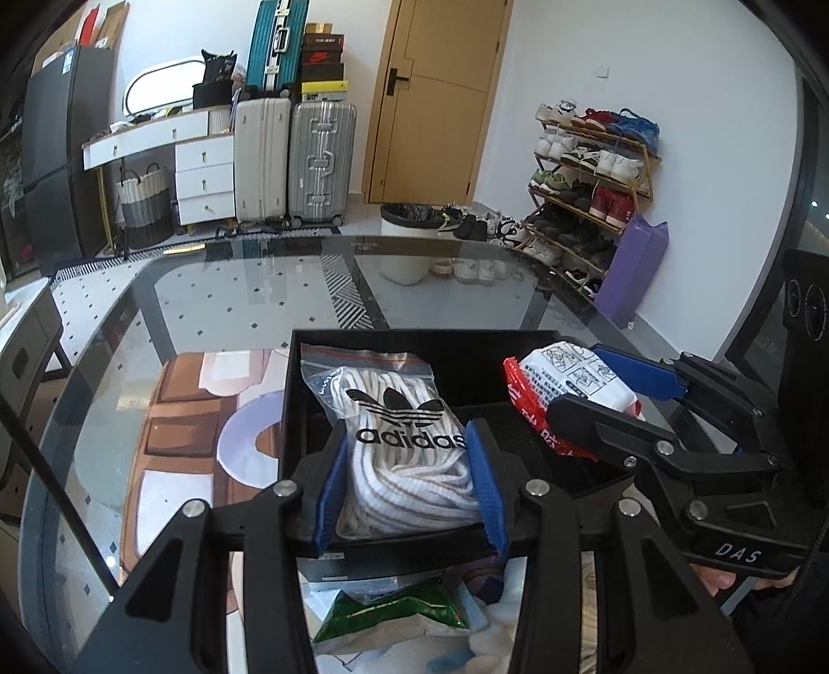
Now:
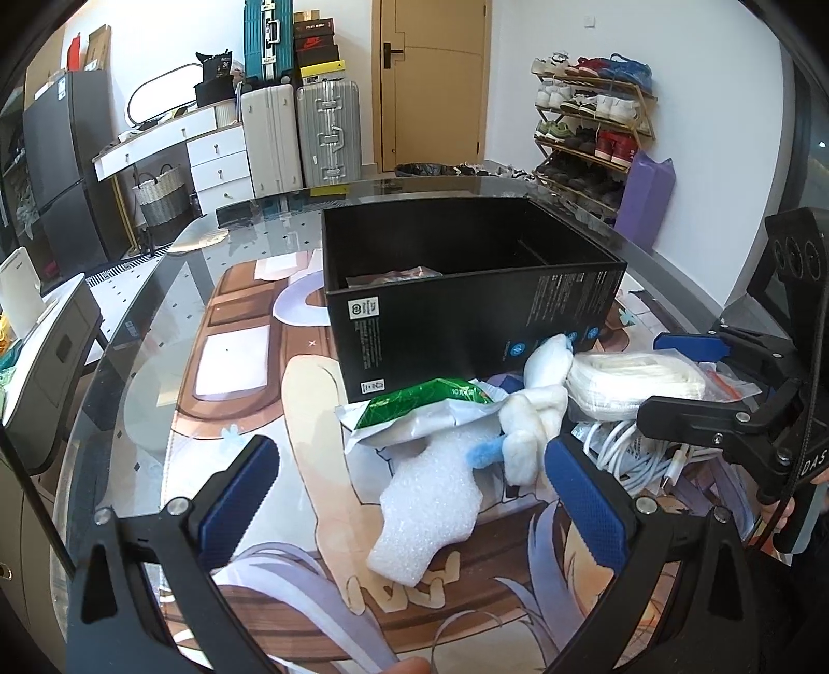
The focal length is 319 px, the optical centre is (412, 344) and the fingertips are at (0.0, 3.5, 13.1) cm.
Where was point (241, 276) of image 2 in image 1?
[184, 377]
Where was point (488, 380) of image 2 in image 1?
[466, 576]
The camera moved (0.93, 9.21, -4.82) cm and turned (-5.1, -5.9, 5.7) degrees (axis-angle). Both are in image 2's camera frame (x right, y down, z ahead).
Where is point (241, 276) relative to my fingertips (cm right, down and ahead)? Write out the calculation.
In image 1: (184, 377)
Lens distortion: too large to triangulate
Estimated depth ≈ 28.0 cm
Right of the camera ≈ -17.1 cm
Down from the camera ≈ -6.8 cm
From the fingertips = (right, down, depth) − fingertips = (-17.1, -6.8, 28.0) − (0.0, 3.5, 13.1) = (-17.1, -10.3, 14.9) cm
Would closing now pinch that exact spot? no
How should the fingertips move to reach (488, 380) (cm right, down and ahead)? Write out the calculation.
In image 1: (466, 576)
Lens distortion: too large to triangulate
Estimated depth ≈ 19.0 cm
Right of the camera = (x − centre x) × depth ÷ focal length = (488 − 412) × 19.0 ÷ 319 = 4.5 cm
Down from the camera = (y − centre y) × depth ÷ focal length = (380 − 344) × 19.0 ÷ 319 = 2.1 cm
From the fingertips = (right, down, depth) − fingertips = (4.5, 2.1, 19.0) − (0.0, 3.5, 13.1) = (4.5, -1.4, 5.9) cm
Would closing now pinch that exact spot? no
